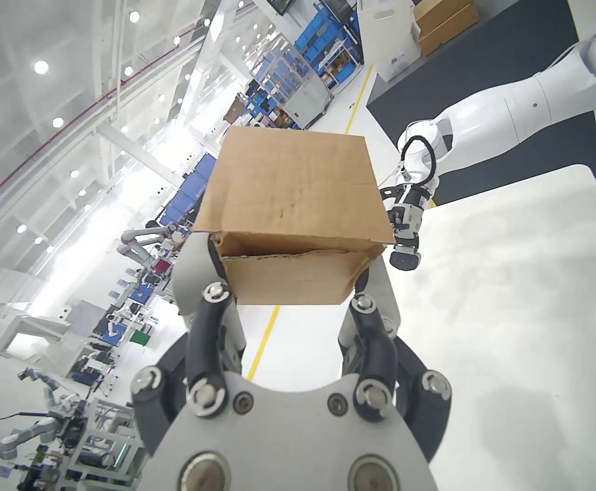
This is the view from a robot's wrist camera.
Input: Before I pick it up, is the carton wider than 6 cm?
Output: yes
Input: Any idea how far the carton located at (288, 186) is from the counter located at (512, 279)? (Unit: cm)
Output: 60 cm
Input: Can you see whether the carton or the counter is farther from the camera?
Output: the counter
